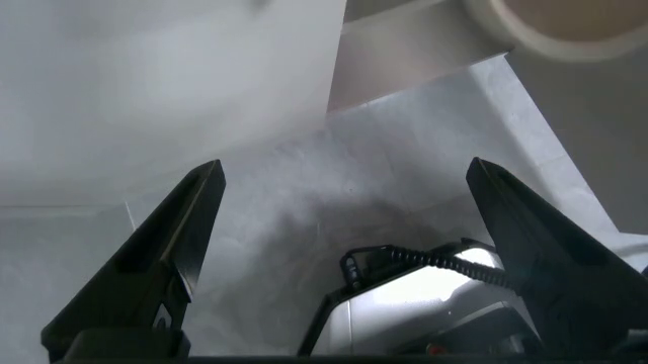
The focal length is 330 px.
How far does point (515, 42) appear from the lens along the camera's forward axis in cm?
60.1

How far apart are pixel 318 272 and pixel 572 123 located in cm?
54.3

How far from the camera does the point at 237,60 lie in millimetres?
262

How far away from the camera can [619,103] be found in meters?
0.483

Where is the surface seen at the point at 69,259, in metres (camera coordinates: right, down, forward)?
(-0.372, 0.107, 0.480)

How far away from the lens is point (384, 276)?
468 millimetres

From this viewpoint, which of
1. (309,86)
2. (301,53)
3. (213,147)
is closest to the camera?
(301,53)

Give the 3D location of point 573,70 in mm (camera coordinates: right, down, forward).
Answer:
(399, -186, 520)

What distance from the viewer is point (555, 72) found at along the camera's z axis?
0.551 m

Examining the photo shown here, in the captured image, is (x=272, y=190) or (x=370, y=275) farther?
(x=272, y=190)

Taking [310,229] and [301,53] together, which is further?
[310,229]

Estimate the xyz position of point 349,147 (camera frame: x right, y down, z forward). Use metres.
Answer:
(0.057, -0.084, 0.706)

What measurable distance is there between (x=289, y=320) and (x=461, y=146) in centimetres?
52.1

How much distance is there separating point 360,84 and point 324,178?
0.674ft

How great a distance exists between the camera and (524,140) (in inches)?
28.67

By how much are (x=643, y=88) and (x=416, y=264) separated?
15.33 inches

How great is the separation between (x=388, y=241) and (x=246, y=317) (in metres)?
0.331

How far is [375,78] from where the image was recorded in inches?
23.75

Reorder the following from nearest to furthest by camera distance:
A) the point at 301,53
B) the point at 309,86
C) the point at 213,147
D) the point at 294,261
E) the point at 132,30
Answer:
1. the point at 132,30
2. the point at 301,53
3. the point at 309,86
4. the point at 213,147
5. the point at 294,261

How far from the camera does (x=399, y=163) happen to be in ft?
2.329

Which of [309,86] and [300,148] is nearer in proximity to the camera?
[309,86]

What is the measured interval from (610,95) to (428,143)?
0.307 metres

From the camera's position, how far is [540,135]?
73.0 centimetres
